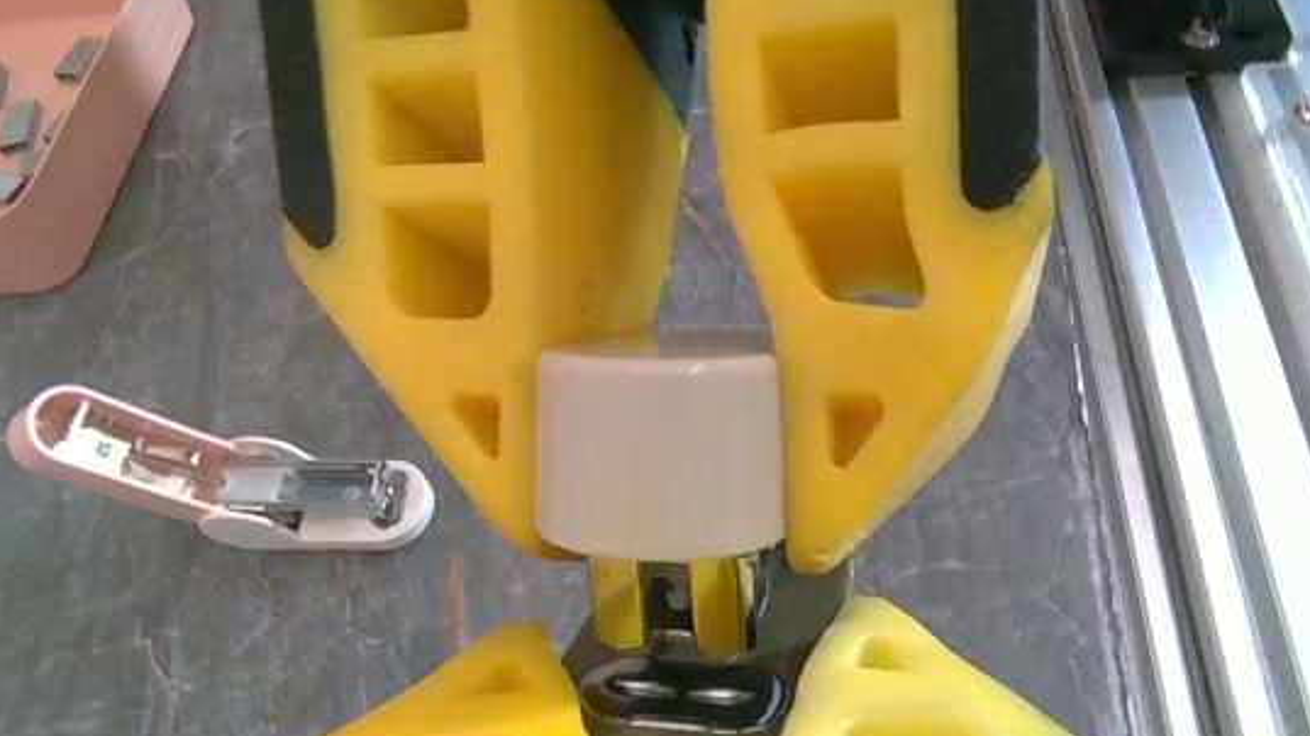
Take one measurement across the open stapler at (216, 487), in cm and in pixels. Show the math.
Physical size ≈ 2.9 cm
Edges: (205, 535), (228, 440)
Size in pixels = √((228 − 205)² + (535 − 440)²) = 98 px
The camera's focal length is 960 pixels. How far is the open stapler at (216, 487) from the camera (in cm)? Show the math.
Depth = focal length × physical size ÷ size in pixels = 960 × 2.9 ÷ 98 = 28.4 cm
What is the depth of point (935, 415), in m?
0.074
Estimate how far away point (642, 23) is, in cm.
11.4
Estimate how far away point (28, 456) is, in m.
0.254
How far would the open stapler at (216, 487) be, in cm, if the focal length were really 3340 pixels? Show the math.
Depth = focal length × physical size ÷ size in pixels = 3340 × 2.9 ÷ 98 = 98.8 cm
